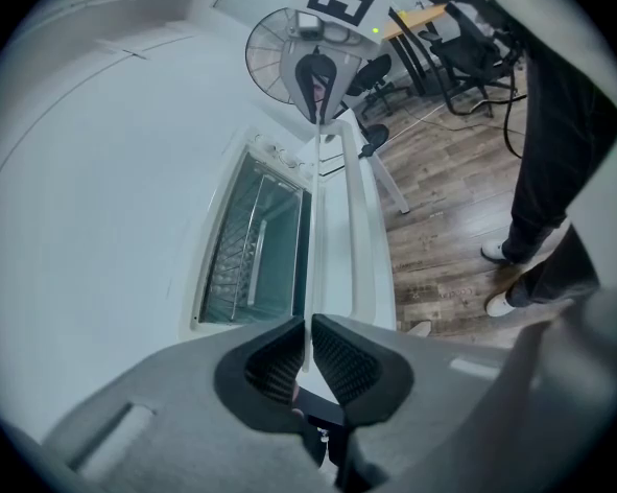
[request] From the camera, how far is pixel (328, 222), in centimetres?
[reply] 39.9 centimetres.
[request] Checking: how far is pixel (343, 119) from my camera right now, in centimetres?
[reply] 51.5 centimetres.
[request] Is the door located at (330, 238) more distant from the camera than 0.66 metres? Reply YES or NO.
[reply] NO.
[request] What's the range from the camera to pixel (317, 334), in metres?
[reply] 0.100 metres.
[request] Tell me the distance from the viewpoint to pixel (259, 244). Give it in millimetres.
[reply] 485 millimetres.
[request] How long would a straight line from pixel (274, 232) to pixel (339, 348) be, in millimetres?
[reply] 408 millimetres.
